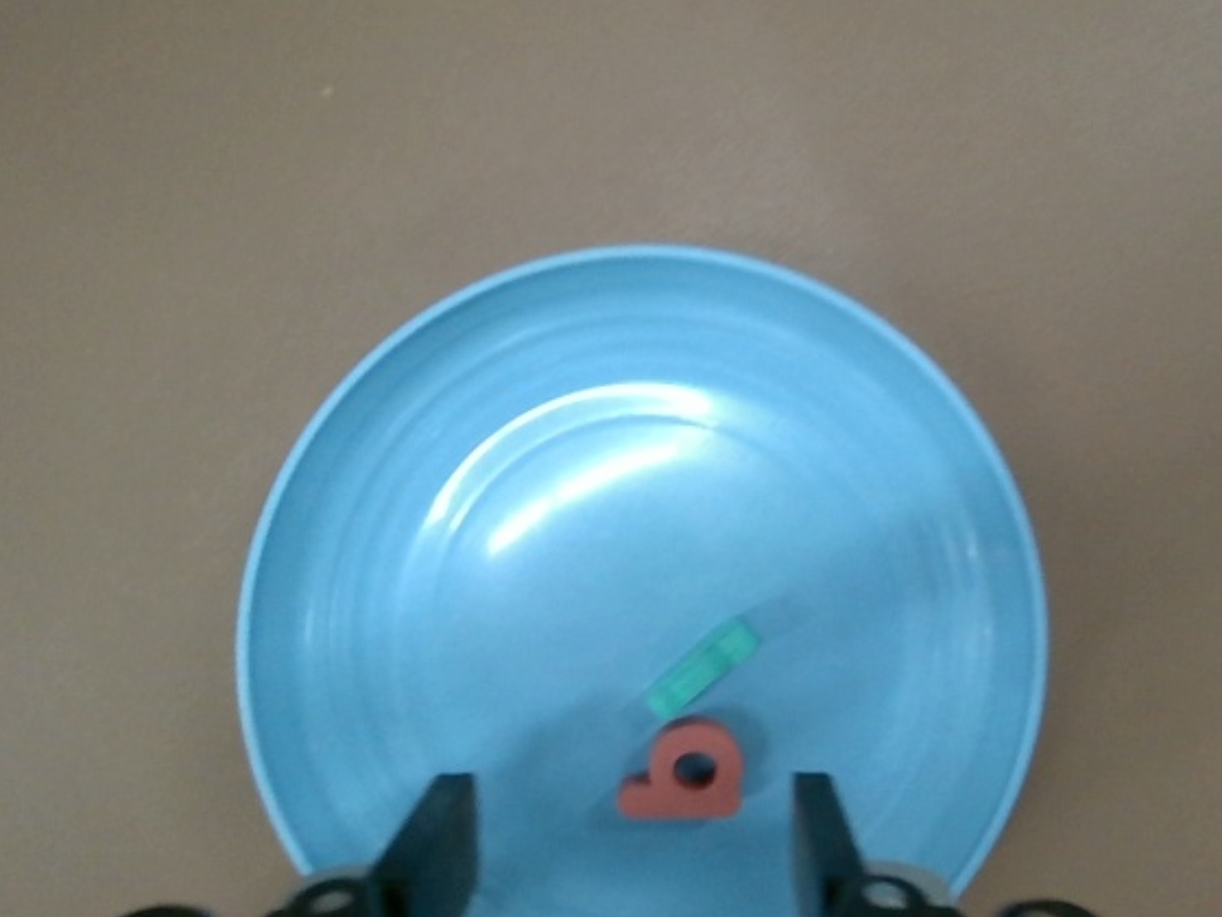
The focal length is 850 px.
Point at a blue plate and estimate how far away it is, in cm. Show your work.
Pixel: (417, 503)
Endpoints: (238, 627), (1046, 627)
Size in the image = 1046 - 238 = 808 px
Real size: about 19.8 cm
Depth = focal length * real size / size in the image = 850 * 19.8 / 808 = 20.8 cm
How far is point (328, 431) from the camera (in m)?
0.206
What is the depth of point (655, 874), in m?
0.227
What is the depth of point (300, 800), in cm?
20.7
